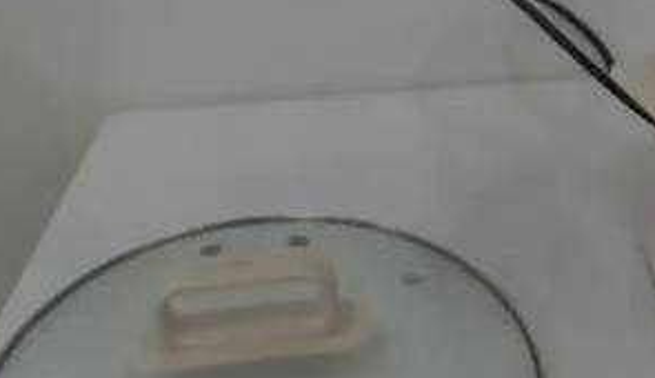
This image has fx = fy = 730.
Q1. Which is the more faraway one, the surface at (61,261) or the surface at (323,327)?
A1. the surface at (61,261)

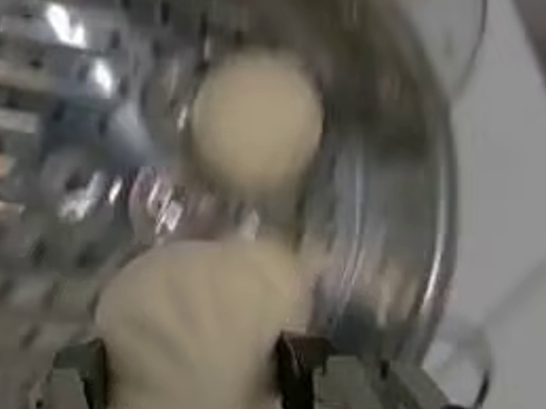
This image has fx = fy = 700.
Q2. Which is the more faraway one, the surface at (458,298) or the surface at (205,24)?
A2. the surface at (458,298)

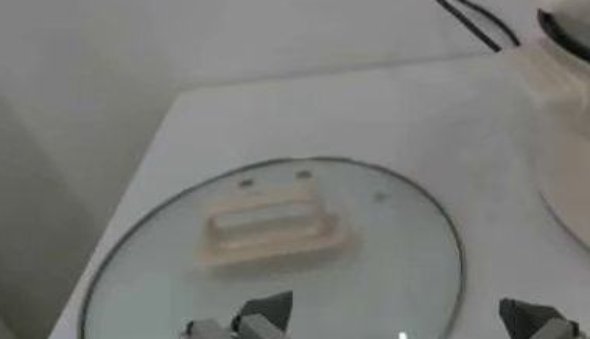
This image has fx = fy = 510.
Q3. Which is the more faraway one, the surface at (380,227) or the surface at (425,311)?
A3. the surface at (380,227)

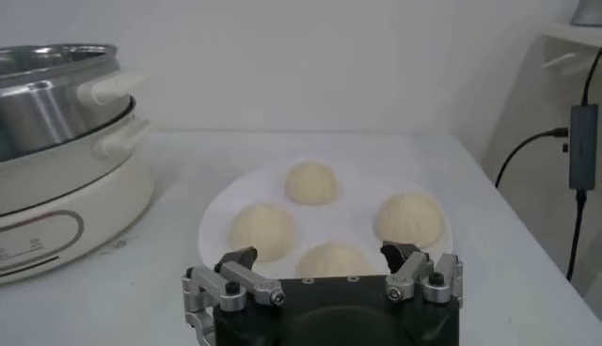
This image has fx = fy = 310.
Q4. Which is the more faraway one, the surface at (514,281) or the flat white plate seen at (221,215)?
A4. the flat white plate seen at (221,215)

